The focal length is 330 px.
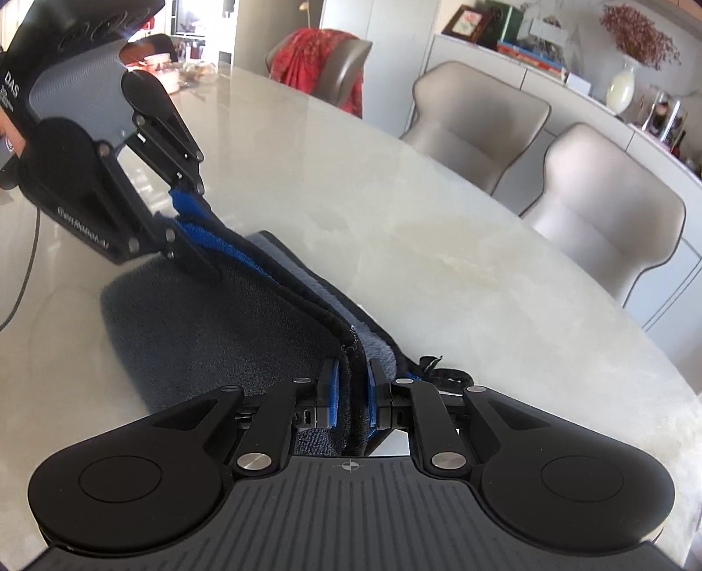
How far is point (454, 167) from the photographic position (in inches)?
36.67

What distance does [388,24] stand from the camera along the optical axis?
1071 millimetres

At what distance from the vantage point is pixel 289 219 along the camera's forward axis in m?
0.305

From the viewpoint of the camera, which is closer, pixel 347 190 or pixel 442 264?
pixel 442 264

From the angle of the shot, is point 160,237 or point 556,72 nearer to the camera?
point 160,237

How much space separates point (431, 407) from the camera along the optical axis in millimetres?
81

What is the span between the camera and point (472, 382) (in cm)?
21.1

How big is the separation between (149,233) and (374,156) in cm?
33.6

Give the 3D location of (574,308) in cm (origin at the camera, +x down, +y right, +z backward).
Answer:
(1.5, 23.1, -28.7)

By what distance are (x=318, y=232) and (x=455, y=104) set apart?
0.847m

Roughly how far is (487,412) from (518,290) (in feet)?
0.827

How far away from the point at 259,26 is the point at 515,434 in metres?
3.139

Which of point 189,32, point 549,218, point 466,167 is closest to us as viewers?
point 549,218

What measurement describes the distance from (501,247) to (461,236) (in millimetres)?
48

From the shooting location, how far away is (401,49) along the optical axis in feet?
3.612

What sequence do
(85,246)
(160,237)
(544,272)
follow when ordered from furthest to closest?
(544,272)
(85,246)
(160,237)

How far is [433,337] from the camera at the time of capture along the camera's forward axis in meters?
0.241

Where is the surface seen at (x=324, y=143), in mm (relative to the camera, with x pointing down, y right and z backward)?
(-210, -39, -427)

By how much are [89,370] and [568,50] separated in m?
1.562

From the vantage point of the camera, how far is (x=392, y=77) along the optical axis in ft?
3.958

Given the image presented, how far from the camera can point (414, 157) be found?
0.438 meters

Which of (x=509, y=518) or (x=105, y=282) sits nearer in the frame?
(x=509, y=518)

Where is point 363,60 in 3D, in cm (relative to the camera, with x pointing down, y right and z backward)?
(-75.2, 3.3, -87.1)
